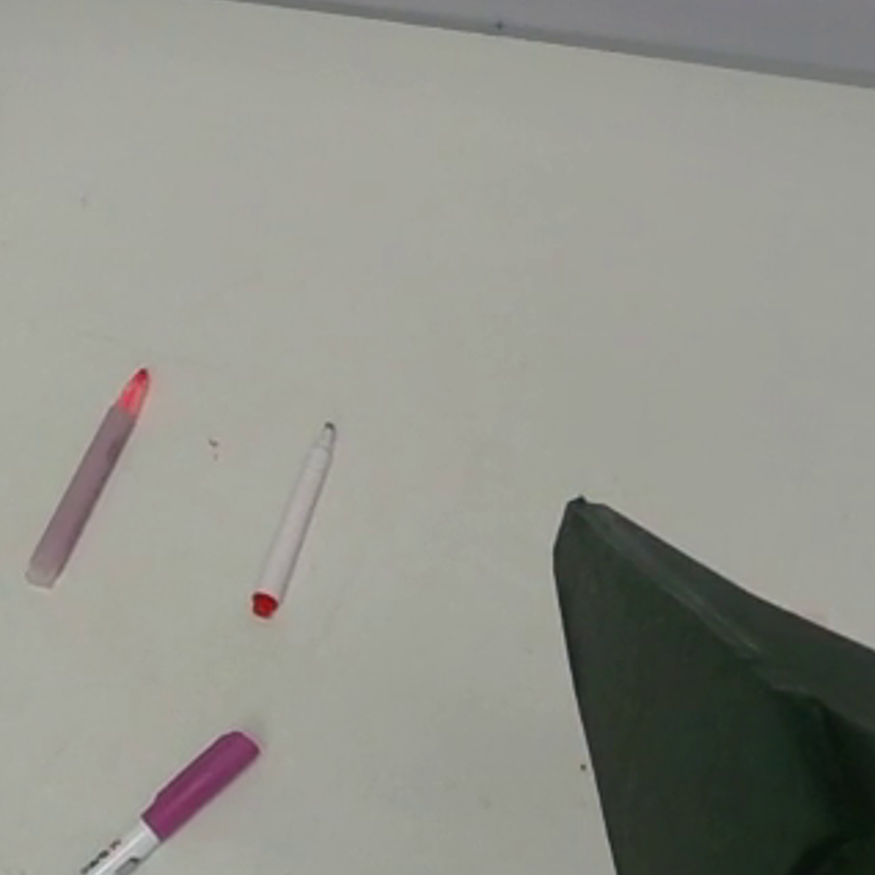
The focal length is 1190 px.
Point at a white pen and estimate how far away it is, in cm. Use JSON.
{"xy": [320, 455], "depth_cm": 46.2}
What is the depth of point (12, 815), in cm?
38.8
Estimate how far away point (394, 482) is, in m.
0.450
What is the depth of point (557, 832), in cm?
35.7
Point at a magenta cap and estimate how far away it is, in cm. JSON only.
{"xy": [229, 752], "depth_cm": 38.5}
